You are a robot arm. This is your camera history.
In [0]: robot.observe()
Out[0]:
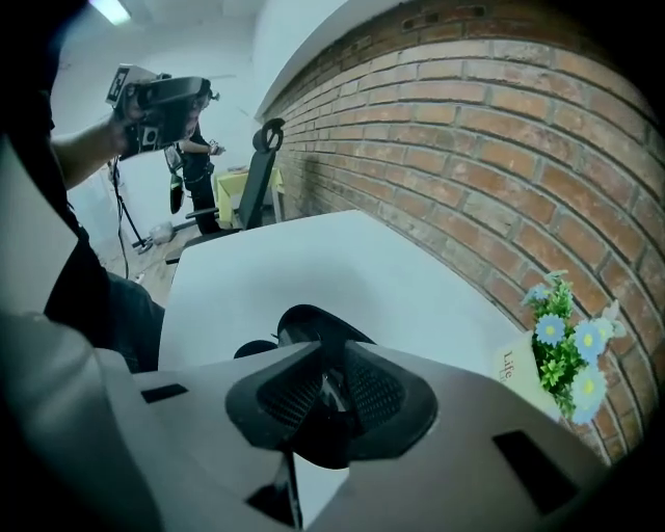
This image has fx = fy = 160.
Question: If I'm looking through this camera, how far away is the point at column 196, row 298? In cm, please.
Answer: 23.6

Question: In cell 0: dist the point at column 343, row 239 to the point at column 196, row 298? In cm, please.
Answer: 35.8

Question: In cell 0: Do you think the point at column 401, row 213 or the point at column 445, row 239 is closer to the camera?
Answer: point at column 445, row 239

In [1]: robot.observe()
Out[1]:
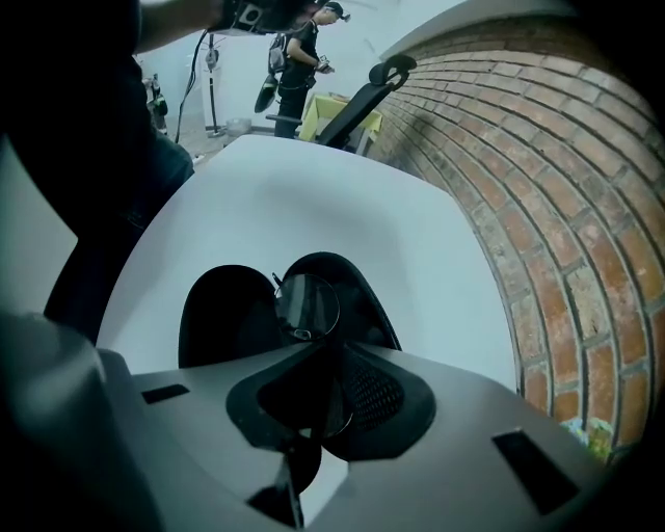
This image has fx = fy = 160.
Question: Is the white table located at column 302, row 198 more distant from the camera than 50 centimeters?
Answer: no

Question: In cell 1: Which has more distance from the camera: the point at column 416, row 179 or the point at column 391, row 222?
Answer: point at column 416, row 179

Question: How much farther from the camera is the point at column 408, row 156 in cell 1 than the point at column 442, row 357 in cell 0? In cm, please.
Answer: 46.2

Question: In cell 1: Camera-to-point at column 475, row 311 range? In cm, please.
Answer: 19.5

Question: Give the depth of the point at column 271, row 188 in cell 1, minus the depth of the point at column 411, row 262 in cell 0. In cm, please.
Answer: -14.8

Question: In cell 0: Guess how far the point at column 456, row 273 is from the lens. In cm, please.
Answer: 32.8

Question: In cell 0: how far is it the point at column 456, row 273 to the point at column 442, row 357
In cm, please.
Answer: 23.1

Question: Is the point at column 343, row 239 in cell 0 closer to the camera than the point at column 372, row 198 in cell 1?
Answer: no

